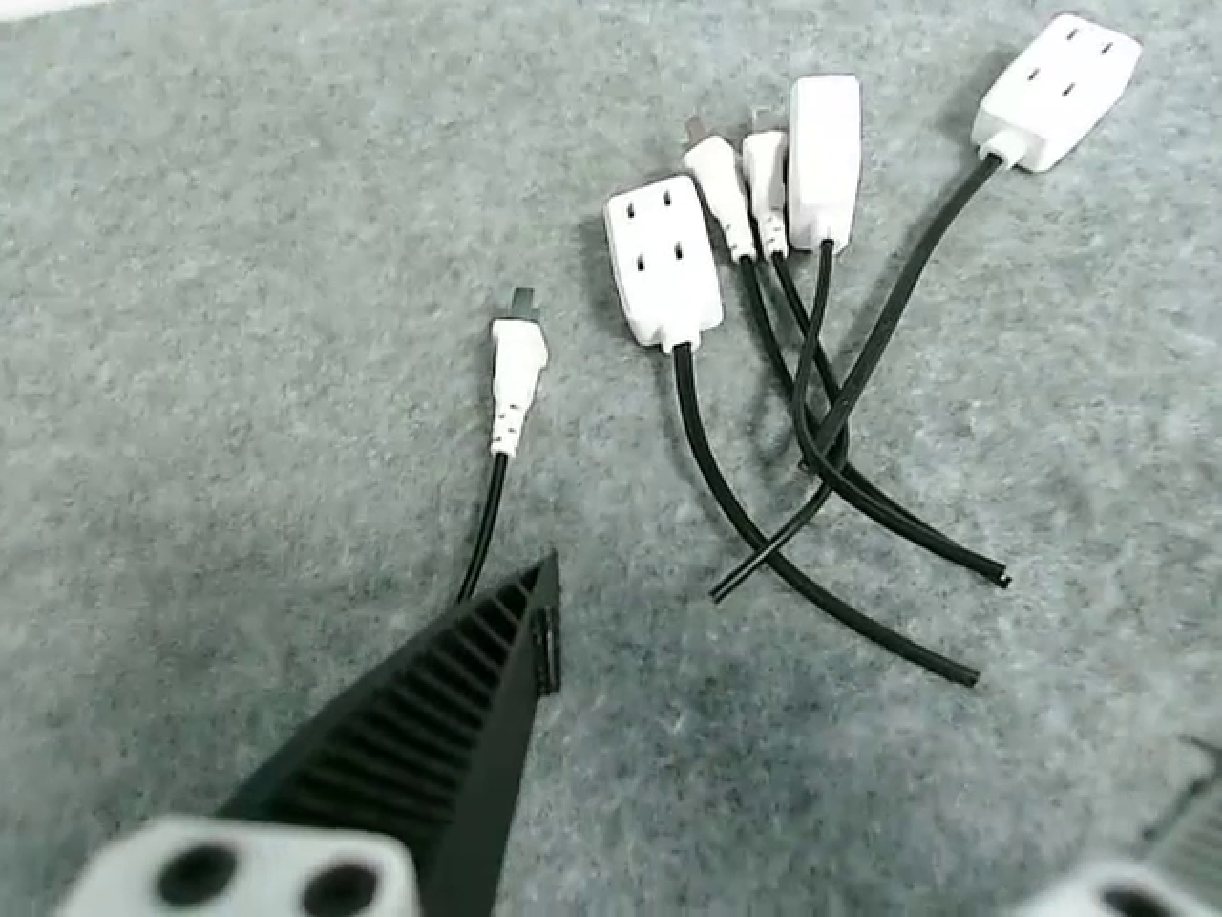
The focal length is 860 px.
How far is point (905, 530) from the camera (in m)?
0.219
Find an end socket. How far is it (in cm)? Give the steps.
Pixel: (1056, 63)
Endpoints: (1016, 58), (1091, 131)
Apparent size = sqrt((1091 - 1016)^2 + (131 - 58)^2) = 105 px
Physical size: about 3.3 cm
Distance = focal length * physical size / apparent size = 860 * 3.3 / 105 = 27.0 cm
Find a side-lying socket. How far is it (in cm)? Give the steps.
Pixel: (825, 136)
Endpoints: (824, 75), (824, 239)
Apparent size = 239 - 75 = 164 px
Physical size: about 5.1 cm
Distance = focal length * physical size / apparent size = 860 * 5.1 / 164 = 26.7 cm
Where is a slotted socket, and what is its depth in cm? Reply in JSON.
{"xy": [661, 262], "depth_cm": 25.5}
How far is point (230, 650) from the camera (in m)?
0.240
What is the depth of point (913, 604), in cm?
21.9
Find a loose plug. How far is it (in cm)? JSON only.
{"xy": [514, 360], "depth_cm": 25.0}
